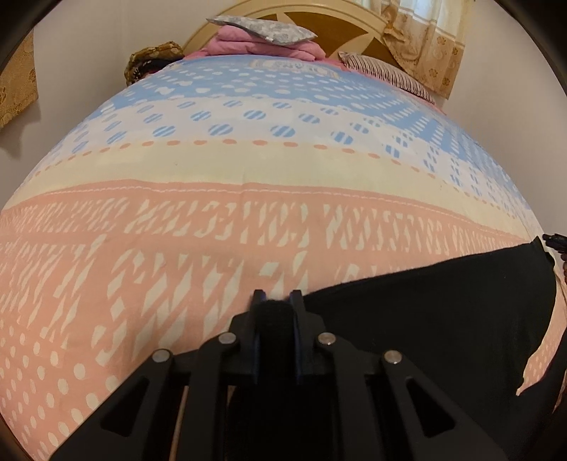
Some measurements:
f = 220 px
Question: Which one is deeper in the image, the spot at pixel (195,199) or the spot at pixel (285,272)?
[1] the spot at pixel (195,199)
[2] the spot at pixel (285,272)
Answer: 1

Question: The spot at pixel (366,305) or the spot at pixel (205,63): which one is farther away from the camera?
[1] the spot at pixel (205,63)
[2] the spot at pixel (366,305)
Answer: 1

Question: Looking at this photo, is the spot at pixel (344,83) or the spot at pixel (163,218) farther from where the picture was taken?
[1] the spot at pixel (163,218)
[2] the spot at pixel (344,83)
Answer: 2

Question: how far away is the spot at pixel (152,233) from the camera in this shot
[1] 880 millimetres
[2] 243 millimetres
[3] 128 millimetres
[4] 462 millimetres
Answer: 3

